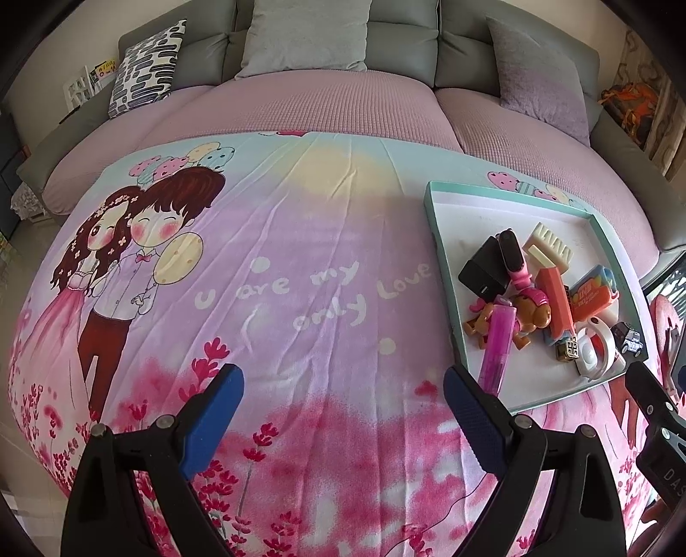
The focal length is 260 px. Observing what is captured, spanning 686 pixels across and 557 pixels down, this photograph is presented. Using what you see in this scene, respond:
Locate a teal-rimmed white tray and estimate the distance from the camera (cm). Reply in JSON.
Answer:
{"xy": [433, 214], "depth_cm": 23.0}

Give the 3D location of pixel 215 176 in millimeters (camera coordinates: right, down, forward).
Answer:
(-168, -158, 296)

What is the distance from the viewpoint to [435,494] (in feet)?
0.460

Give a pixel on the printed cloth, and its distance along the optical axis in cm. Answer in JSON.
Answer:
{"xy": [279, 279], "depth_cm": 22.9}

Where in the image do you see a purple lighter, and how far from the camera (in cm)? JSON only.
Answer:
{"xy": [497, 343], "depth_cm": 16.8}

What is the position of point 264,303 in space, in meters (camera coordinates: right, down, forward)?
(-0.065, 0.007, 0.217)

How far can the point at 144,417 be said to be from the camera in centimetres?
16.0

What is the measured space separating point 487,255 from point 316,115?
0.390 m

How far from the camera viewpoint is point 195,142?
1.164ft

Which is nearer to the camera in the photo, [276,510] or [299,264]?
[276,510]

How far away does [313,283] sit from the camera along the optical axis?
22.7 cm

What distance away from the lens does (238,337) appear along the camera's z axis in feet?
0.658

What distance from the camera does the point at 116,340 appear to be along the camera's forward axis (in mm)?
190

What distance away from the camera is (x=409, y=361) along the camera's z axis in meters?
0.193

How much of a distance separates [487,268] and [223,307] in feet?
0.749

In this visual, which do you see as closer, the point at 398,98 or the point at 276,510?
the point at 276,510

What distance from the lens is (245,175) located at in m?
0.295

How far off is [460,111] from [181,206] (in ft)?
2.179

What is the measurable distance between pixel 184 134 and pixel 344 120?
13.14 inches

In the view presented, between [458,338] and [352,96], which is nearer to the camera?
[458,338]
